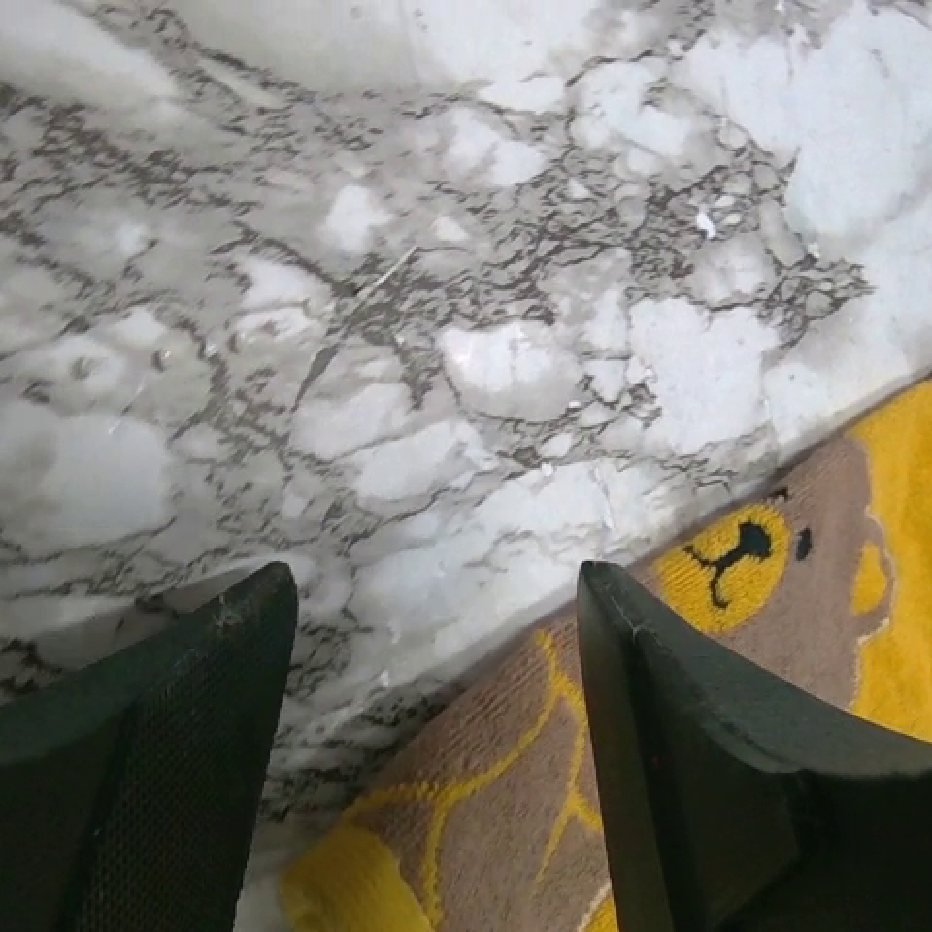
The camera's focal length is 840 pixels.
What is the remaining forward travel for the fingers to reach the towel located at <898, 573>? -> Around 0.070 metres
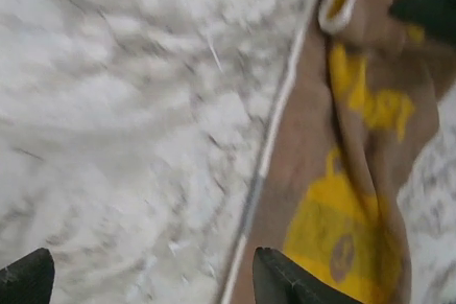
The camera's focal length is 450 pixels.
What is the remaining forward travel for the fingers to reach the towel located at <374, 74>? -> Around 0.239 metres
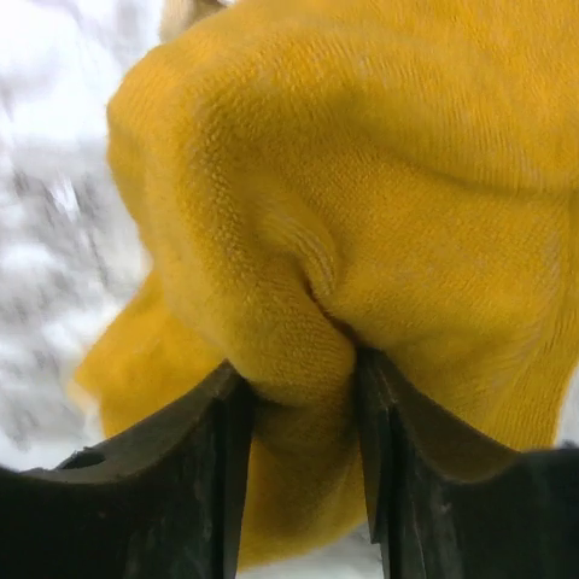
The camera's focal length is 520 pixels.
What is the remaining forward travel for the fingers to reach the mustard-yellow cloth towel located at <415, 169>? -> Around 0.019 metres
